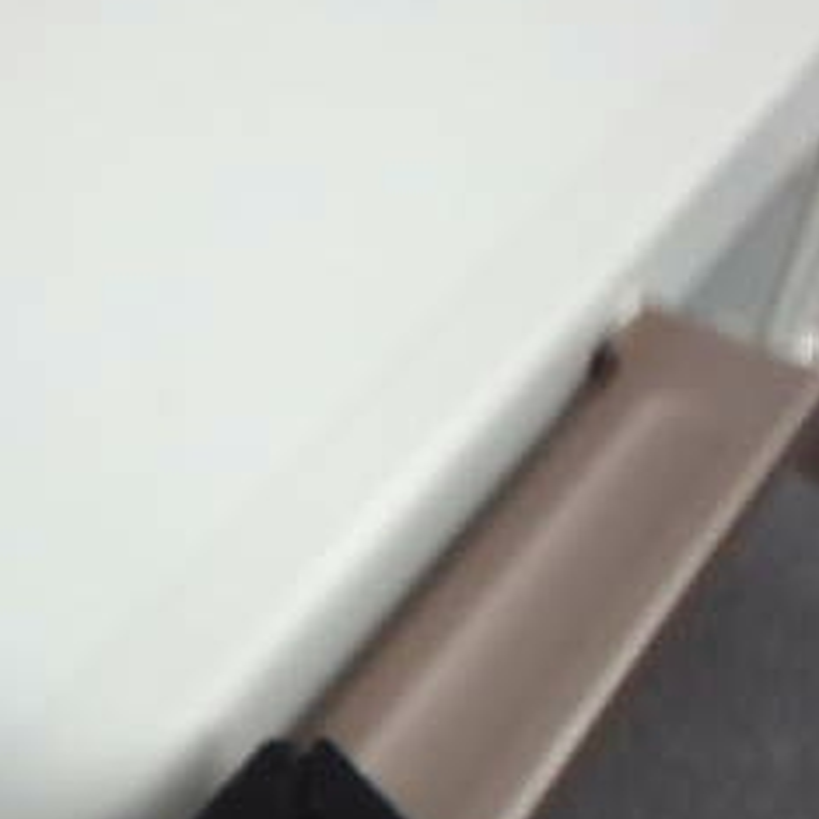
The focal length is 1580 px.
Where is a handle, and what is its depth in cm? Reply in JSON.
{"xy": [474, 698], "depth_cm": 16.6}
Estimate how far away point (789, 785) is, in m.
0.380
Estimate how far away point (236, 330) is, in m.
0.183
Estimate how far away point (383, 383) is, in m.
0.178
